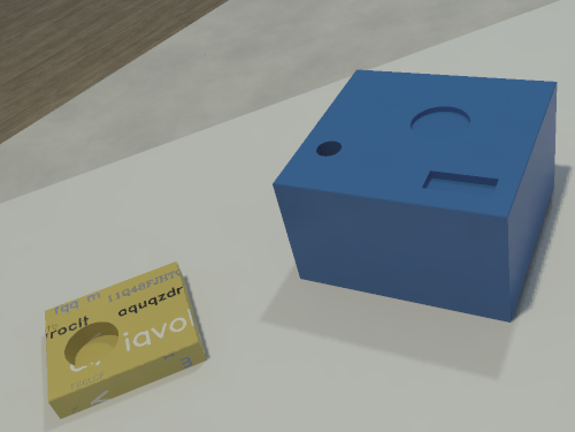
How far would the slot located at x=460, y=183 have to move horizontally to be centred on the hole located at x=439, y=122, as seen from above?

Roughly 5.8 cm.

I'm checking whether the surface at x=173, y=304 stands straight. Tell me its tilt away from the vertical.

Roughly 90 degrees.

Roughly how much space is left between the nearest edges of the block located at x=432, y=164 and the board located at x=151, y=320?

Roughly 6.9 cm.

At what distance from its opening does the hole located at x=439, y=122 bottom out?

Roughly 0.4 cm.

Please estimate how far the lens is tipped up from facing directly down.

Roughly 51 degrees.

